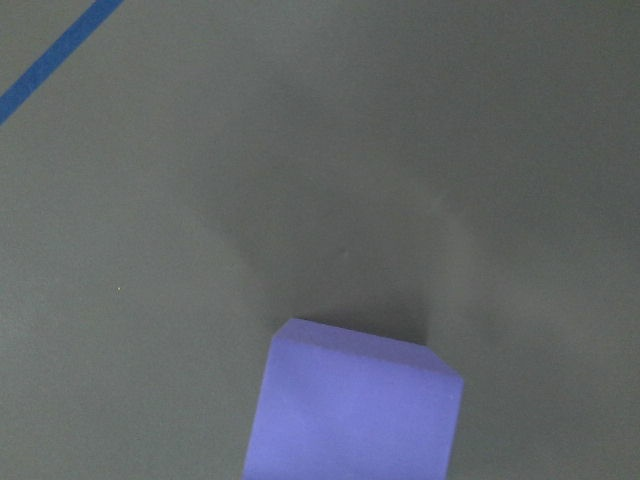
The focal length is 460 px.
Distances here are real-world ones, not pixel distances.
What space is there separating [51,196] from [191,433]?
123 mm

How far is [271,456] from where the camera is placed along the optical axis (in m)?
0.14

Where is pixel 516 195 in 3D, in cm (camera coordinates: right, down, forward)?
(8.6, -2.0, 20.3)

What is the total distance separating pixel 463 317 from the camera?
7.95 inches

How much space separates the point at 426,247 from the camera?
20.3 cm

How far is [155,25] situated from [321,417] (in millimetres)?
184

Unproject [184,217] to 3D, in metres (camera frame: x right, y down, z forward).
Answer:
(-0.060, -0.011, 0.207)

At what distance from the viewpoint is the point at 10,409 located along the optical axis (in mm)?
206

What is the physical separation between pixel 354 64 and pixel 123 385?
0.18 metres

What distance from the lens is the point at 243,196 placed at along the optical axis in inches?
8.14

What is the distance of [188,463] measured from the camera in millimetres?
203

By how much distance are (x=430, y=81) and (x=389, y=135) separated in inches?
1.19

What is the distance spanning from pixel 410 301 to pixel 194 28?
15.6 centimetres

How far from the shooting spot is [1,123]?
211 mm

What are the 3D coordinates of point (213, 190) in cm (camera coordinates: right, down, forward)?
(-4.8, -2.3, 20.7)

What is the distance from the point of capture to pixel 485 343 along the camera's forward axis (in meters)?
0.20

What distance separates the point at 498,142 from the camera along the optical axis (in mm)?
204

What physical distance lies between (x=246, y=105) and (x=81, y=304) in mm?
116
